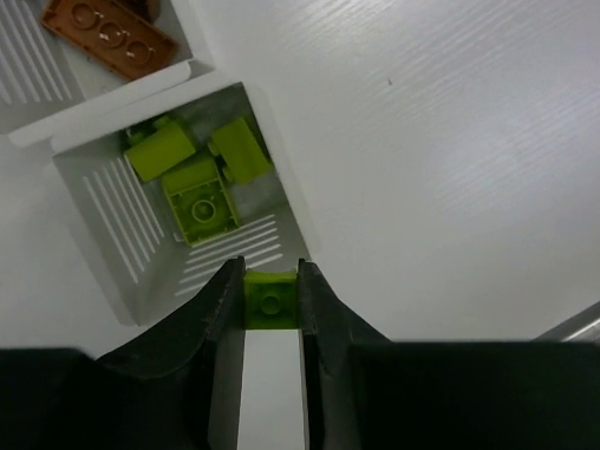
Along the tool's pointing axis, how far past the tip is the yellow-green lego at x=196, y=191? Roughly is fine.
9 cm from the fingertips.

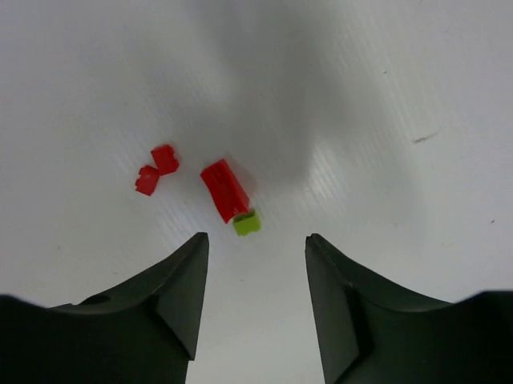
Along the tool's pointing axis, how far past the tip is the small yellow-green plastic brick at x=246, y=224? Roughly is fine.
4 cm from the fingertips.

